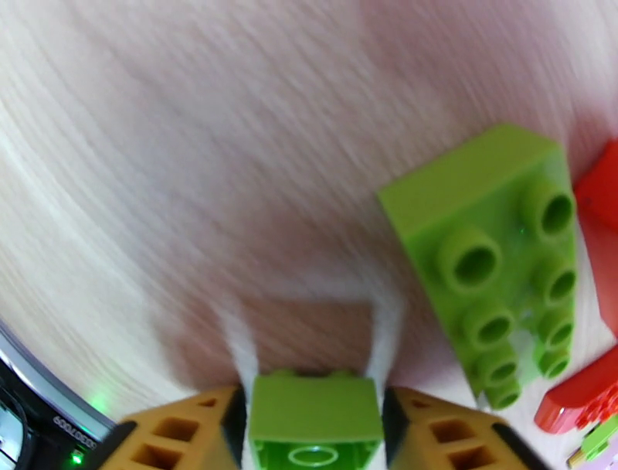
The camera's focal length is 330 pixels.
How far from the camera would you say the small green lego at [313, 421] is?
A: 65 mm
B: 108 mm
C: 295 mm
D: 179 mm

A: 65 mm

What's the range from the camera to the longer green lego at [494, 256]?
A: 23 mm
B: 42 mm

B: 42 mm

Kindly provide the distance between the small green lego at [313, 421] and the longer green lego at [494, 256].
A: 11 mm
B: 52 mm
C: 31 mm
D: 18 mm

B: 52 mm

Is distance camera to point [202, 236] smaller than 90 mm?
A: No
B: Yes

B: Yes

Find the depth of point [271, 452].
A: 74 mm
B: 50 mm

A: 74 mm

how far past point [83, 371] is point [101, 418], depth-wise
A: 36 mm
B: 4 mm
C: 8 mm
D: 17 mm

A: 36 mm

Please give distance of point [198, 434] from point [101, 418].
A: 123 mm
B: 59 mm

A: 123 mm

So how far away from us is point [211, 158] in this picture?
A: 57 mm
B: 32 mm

A: 57 mm

